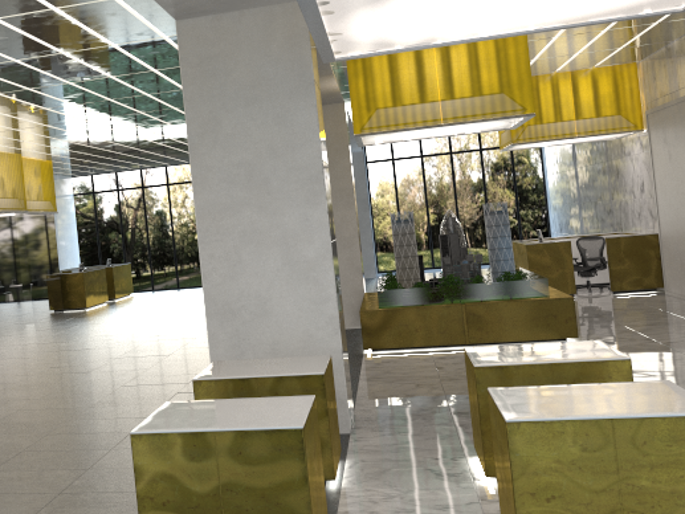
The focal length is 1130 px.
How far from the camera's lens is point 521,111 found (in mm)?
22338

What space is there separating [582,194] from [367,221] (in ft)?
31.2

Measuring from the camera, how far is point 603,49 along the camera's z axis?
1147 inches

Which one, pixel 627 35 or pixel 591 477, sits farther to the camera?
pixel 627 35

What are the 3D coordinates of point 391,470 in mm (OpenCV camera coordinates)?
(441, 2198, 12488)

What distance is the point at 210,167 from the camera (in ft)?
48.1

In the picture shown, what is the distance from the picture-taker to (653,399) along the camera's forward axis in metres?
9.17

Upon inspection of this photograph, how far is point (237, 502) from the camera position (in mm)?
8667

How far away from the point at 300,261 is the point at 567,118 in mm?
19751

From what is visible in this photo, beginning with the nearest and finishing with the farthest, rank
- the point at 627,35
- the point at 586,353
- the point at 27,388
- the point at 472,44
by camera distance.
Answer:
the point at 586,353, the point at 27,388, the point at 472,44, the point at 627,35

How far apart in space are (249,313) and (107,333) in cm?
1811

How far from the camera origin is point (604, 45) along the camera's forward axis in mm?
28388

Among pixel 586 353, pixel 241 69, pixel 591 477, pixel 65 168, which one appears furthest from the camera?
pixel 65 168

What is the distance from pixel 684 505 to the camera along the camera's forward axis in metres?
8.56

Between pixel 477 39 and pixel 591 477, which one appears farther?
pixel 477 39

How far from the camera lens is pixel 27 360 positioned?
84.2 ft

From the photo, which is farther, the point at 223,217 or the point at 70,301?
the point at 70,301

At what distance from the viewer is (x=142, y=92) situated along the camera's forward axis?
25727mm

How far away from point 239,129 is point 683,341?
10.6 meters

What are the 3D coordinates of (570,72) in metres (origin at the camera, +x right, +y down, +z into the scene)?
(5.60, -4.84, 33.06)

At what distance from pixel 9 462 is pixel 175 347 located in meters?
13.1

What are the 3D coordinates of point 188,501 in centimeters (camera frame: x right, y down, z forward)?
(-113, 185, 868)

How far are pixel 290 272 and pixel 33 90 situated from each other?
34.9ft
